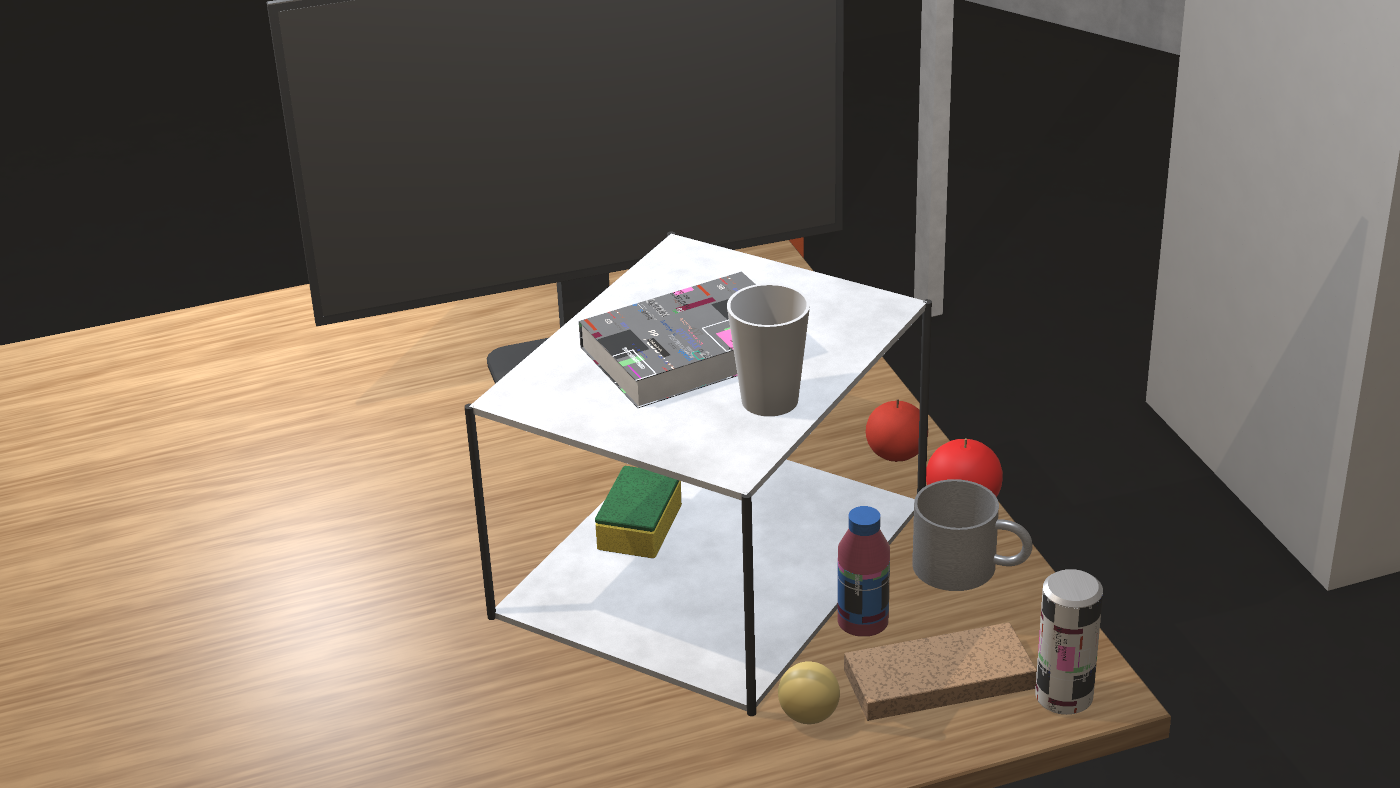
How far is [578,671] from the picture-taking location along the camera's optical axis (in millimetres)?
2079

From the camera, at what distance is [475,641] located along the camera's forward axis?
2121 millimetres

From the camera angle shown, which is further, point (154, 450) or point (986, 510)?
point (154, 450)

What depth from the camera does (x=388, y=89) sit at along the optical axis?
7.335 feet

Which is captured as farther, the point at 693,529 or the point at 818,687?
the point at 693,529

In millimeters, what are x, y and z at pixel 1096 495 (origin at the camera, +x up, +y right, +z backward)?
(-170, 666, -3678)

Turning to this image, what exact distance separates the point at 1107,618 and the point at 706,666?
58.49 inches

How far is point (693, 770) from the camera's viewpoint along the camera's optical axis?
196.3cm

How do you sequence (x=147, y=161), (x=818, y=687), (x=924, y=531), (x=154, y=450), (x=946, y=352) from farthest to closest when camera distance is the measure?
(x=147, y=161) → (x=946, y=352) → (x=154, y=450) → (x=924, y=531) → (x=818, y=687)

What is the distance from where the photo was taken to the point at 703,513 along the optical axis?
7.442ft

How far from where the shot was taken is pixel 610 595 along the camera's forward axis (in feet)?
7.090

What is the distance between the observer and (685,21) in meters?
2.296

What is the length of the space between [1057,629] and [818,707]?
0.739ft

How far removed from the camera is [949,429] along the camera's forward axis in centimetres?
385.2

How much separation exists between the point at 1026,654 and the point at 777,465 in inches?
12.63

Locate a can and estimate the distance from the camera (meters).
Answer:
(1068,641), 1.955 meters

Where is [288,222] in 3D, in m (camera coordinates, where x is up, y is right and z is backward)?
(0.357, -0.855, -4.552)

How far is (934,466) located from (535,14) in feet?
2.024

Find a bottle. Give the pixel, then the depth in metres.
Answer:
(863,575), 2.067 metres
